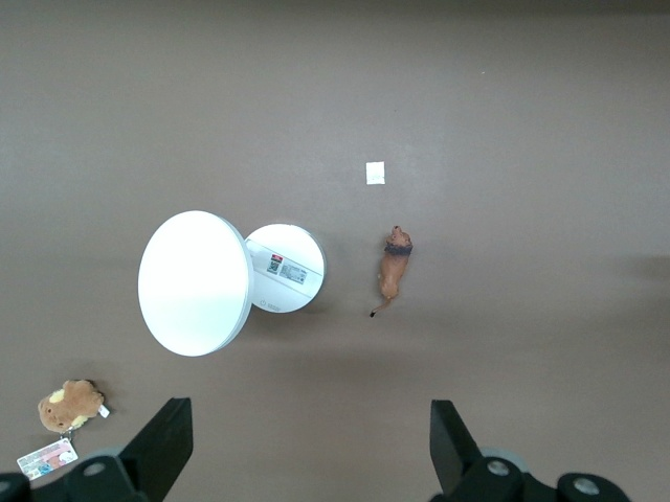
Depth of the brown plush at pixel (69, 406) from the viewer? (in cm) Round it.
55
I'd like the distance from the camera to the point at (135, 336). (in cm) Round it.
58
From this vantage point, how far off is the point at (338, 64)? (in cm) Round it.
54
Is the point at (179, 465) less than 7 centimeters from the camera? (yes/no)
no
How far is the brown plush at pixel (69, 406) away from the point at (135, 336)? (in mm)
122
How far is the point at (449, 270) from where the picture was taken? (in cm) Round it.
55
